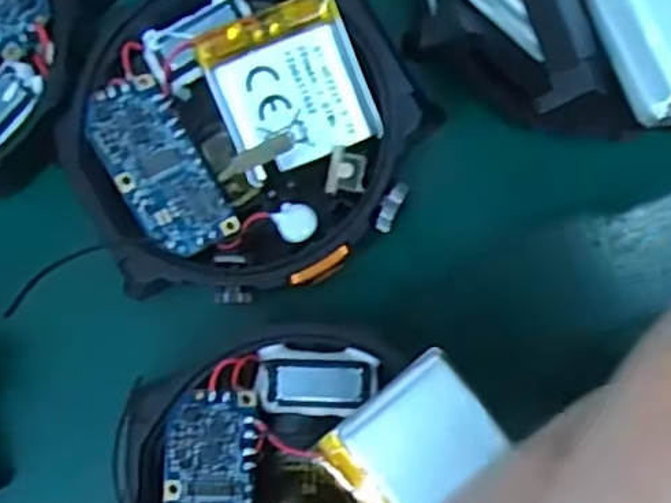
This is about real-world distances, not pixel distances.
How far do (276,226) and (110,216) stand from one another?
0.077ft

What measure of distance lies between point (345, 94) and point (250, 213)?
0.074 ft

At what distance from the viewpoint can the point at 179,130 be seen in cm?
12.0

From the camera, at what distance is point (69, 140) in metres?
0.118

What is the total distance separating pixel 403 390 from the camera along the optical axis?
10.3cm

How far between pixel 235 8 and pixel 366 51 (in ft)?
0.073

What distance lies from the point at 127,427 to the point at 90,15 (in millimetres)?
62

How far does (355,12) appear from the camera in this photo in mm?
115

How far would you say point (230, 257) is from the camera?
11.5cm

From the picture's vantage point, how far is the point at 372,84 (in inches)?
4.57

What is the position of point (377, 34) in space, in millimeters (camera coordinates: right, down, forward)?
(6, -32, 115)

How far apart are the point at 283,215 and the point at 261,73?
2.1cm

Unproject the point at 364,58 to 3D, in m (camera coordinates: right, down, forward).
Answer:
(0.004, -0.029, 0.115)

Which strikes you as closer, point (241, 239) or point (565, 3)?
point (565, 3)

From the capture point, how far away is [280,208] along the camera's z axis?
11.8cm

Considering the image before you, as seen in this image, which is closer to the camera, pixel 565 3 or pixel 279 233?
pixel 565 3

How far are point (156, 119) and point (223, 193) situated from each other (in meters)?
0.015

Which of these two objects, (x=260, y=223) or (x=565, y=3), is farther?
(x=260, y=223)

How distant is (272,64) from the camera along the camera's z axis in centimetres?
11.4

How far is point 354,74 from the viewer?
0.116 metres

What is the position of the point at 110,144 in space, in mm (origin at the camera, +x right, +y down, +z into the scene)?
(-32, -15, 116)
